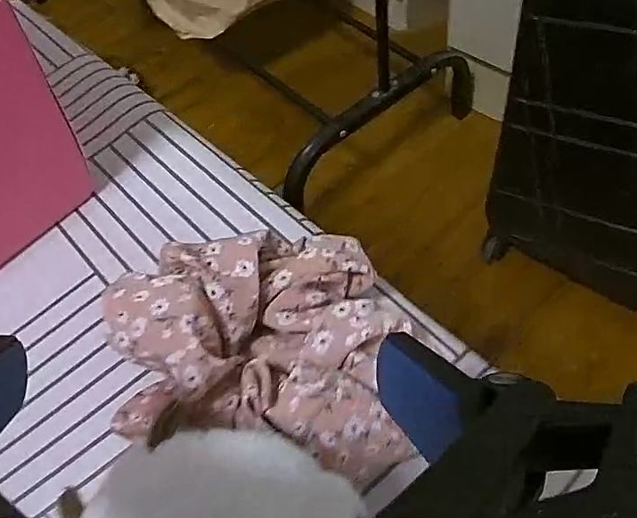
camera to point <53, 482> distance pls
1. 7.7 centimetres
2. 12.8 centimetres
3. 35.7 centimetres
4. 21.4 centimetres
4
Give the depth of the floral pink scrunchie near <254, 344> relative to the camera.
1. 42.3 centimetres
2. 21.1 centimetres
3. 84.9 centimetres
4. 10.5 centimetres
2
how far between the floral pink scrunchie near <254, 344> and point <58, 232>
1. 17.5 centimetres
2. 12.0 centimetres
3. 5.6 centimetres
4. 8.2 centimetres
2
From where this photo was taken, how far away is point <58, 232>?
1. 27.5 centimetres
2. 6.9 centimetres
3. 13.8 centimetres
1
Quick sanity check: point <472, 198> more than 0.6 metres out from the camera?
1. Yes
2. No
1
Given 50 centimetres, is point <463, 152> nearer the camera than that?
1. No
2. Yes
1
